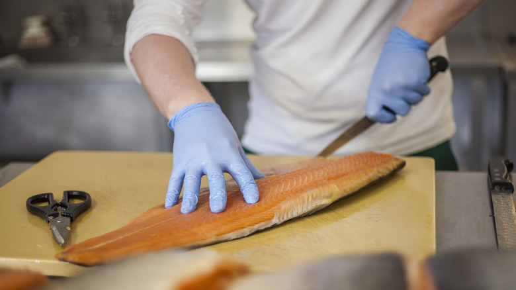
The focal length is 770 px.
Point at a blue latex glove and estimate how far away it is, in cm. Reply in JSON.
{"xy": [207, 158], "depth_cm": 119.3}
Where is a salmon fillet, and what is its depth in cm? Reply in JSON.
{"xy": [238, 213], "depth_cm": 112.8}
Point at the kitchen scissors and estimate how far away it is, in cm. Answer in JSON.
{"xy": [55, 211], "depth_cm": 116.3}
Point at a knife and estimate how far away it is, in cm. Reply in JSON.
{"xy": [368, 122], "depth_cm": 141.4}
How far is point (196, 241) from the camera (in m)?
1.080
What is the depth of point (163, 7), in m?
1.438
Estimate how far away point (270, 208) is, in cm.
113.4
